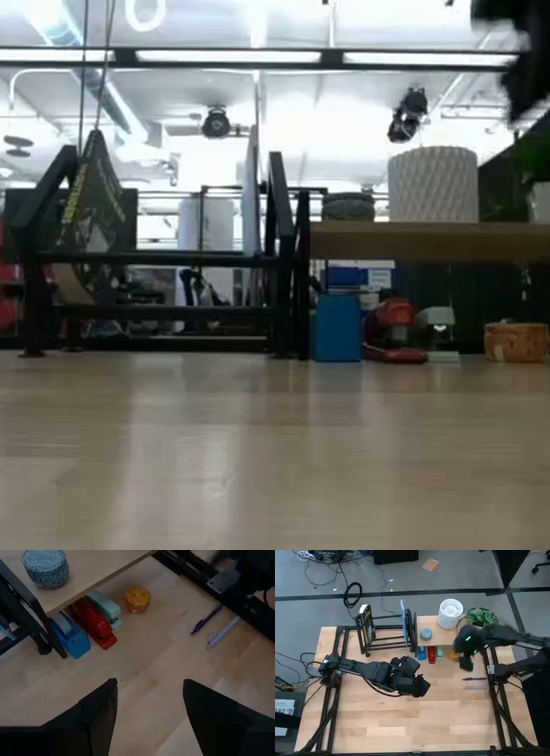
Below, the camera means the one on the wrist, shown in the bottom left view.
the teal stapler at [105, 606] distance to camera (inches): 16
